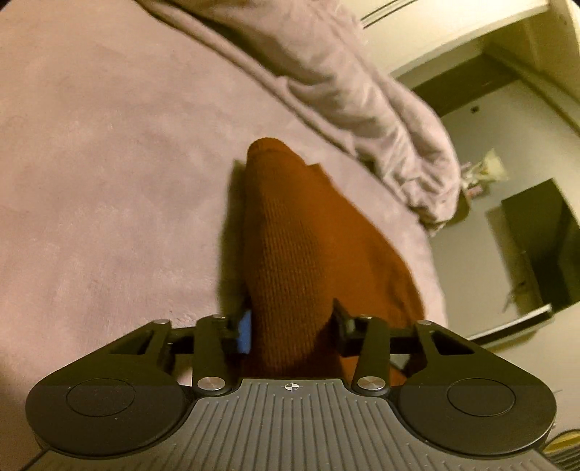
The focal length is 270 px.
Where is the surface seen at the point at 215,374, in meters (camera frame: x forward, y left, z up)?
(0.065, 0.020, -0.036)

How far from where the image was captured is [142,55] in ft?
0.575

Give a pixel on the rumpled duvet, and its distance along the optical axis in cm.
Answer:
(363, 101), 38.4 cm

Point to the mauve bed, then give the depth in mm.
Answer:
(109, 181), 128 mm

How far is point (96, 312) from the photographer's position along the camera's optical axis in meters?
0.099

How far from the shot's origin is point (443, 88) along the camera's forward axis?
272.6 centimetres

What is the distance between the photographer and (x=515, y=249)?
146.4 centimetres

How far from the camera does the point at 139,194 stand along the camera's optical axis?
0.141m

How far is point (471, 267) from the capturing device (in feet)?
5.566

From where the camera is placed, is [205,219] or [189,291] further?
[205,219]

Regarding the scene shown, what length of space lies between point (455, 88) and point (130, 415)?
3.825 metres

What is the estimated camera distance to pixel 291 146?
300mm

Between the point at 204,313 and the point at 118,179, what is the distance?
9.4 cm

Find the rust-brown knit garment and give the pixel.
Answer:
[312, 250]

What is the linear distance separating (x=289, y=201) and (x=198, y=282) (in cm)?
7.1

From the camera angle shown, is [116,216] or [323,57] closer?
[116,216]

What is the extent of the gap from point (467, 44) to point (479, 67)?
38.8 centimetres

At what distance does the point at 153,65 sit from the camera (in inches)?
7.19

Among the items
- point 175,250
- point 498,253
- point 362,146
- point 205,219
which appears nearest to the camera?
point 175,250

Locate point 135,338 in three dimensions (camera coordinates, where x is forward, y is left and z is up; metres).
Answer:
(0.079, 0.054, -0.035)
